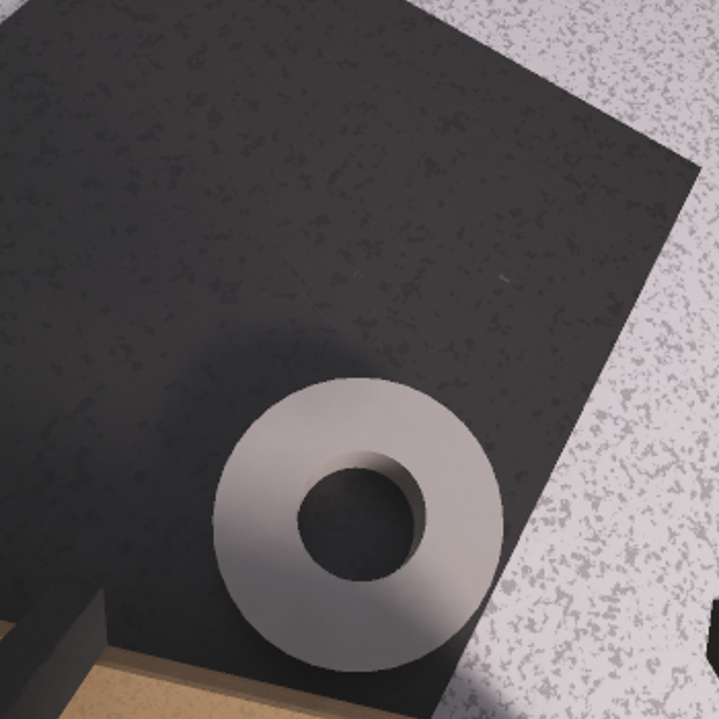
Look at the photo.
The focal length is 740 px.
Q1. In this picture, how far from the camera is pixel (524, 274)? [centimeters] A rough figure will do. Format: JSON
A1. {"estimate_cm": 24}

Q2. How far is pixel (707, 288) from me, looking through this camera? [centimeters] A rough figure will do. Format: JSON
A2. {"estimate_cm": 24}

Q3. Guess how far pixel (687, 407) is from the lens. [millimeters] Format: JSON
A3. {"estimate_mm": 226}

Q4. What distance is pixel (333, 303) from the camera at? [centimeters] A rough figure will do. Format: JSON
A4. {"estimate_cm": 23}

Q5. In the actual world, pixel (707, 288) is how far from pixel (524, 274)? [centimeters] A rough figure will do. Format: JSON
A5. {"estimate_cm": 6}

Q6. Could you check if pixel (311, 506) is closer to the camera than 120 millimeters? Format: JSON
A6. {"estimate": false}

